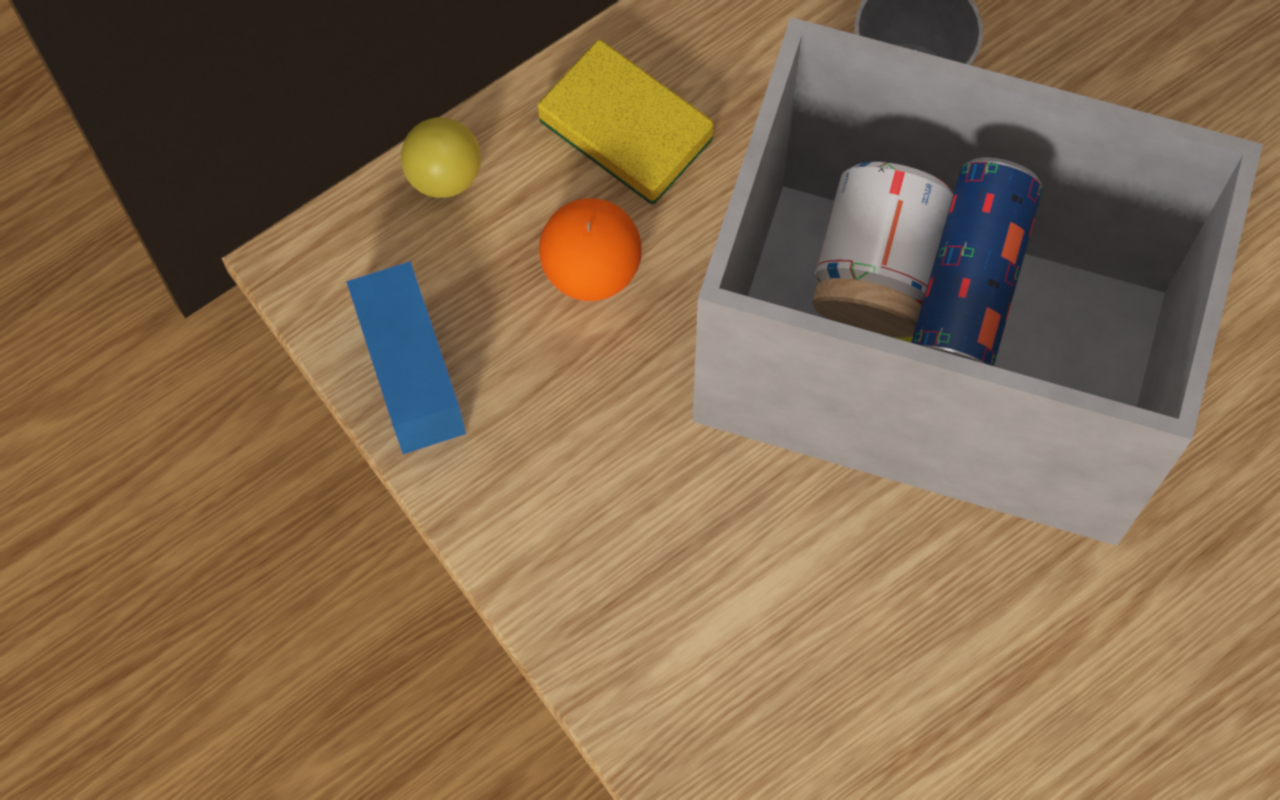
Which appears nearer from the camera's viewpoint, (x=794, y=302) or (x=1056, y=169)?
(x=1056, y=169)

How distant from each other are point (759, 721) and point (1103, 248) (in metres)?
0.403

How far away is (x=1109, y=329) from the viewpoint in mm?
1511

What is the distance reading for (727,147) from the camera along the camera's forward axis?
1.566 meters

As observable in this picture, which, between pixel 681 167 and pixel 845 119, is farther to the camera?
pixel 681 167

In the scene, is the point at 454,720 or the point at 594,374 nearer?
the point at 594,374

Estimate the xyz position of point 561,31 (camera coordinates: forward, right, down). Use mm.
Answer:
(2276, -83, -389)

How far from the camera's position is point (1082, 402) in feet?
4.140

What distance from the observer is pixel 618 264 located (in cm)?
147.6

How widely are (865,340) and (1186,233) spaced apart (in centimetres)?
28.6

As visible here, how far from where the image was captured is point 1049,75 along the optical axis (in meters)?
1.583

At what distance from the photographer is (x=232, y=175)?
208.2 centimetres

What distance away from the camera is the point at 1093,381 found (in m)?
1.498

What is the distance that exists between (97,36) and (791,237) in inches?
24.49

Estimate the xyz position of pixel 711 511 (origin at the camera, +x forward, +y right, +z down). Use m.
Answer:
(1.471, 0.049, 0.076)

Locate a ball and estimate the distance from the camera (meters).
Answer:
[440,157], 1.505 meters

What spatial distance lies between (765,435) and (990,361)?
0.668 feet

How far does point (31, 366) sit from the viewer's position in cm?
224.3

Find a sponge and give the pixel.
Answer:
(625, 121)
